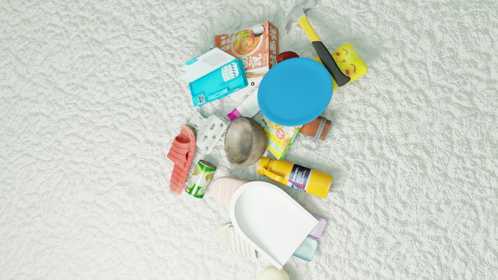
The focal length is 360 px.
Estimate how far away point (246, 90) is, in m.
1.20
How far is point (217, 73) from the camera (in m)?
1.12
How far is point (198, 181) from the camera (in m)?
1.18
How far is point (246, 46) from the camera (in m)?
1.14
